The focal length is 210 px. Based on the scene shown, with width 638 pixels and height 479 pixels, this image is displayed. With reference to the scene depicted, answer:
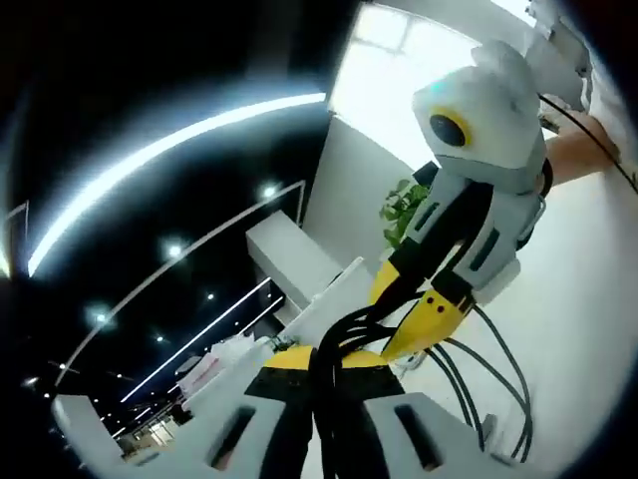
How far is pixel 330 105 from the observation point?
103.88 inches

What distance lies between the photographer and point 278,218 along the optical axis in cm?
348.6

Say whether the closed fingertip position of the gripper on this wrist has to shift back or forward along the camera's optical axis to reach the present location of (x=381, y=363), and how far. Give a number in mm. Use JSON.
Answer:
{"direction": "back", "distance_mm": 46}

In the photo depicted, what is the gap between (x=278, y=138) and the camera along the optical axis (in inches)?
102.00

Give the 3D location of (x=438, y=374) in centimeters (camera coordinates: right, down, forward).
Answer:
(16.5, 19.5, 23.4)

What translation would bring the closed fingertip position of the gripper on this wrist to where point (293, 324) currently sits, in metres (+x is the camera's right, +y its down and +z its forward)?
(-0.105, 0.215, 0.519)

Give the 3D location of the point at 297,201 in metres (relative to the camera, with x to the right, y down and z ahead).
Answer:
(-0.576, -0.832, 4.103)

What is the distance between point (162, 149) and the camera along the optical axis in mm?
1137

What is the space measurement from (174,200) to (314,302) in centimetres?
230.1

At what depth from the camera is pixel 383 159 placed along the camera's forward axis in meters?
2.61

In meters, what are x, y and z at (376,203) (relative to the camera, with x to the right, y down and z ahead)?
(0.764, -0.613, 3.136)

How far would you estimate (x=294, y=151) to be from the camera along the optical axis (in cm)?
300.2

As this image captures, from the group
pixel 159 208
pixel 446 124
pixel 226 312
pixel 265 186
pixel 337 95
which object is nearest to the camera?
pixel 446 124

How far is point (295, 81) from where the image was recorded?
2019mm

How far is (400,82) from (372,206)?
6.299 feet

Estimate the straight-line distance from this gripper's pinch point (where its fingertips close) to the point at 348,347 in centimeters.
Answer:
2.8

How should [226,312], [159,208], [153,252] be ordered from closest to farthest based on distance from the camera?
[159,208]
[153,252]
[226,312]

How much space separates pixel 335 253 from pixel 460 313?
465.8 centimetres

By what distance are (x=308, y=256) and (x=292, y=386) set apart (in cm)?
314.5

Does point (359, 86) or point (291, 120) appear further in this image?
point (291, 120)

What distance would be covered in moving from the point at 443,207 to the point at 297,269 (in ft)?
9.80

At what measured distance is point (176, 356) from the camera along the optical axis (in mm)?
3807

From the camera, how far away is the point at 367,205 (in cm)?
328.9

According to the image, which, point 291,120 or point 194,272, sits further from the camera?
point 194,272

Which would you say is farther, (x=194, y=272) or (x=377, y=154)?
(x=194, y=272)

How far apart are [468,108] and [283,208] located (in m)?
3.98

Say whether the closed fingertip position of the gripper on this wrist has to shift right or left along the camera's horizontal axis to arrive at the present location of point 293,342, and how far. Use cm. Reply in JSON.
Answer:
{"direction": "left", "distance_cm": 12.2}
